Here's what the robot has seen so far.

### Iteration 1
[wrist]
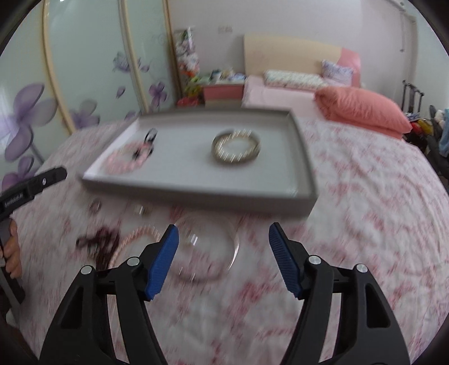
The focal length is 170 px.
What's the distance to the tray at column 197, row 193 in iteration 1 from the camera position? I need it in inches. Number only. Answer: 6.2
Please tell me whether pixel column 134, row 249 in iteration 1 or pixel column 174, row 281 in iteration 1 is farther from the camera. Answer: pixel column 134, row 249 in iteration 1

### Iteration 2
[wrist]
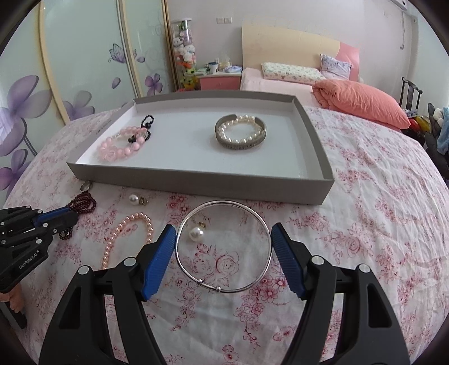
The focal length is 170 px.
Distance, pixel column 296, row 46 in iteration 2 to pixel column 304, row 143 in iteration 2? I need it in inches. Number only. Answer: 80.6

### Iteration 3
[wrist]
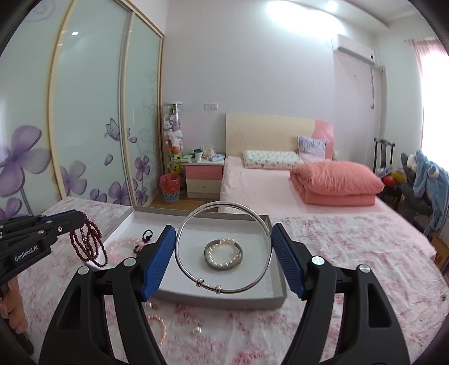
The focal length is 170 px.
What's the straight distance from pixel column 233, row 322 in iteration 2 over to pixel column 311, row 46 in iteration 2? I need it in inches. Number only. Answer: 91.0

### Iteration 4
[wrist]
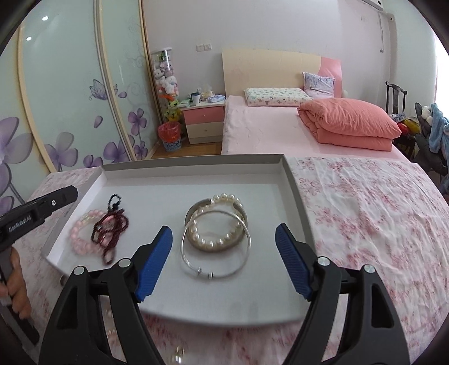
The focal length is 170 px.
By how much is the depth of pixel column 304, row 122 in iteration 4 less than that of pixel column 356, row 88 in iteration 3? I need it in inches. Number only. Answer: 25.0
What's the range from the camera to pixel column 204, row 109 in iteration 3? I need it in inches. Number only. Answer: 82.9
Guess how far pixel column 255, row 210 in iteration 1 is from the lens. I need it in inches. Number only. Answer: 6.3
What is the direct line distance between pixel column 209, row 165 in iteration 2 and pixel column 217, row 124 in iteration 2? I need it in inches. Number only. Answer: 2.6
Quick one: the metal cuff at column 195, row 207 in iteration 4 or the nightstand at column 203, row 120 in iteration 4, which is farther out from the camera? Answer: nightstand
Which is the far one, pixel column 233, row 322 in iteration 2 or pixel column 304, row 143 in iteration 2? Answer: pixel column 304, row 143 in iteration 2
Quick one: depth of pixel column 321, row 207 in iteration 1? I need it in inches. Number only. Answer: 6.8
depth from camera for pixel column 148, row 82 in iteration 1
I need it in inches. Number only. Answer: 54.5
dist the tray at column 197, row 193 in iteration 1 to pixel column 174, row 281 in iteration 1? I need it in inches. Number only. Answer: 3.3
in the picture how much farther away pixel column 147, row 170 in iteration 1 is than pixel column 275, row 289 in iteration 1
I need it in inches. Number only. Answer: 4.8
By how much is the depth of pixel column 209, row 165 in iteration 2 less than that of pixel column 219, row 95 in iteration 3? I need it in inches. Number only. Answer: 72.4
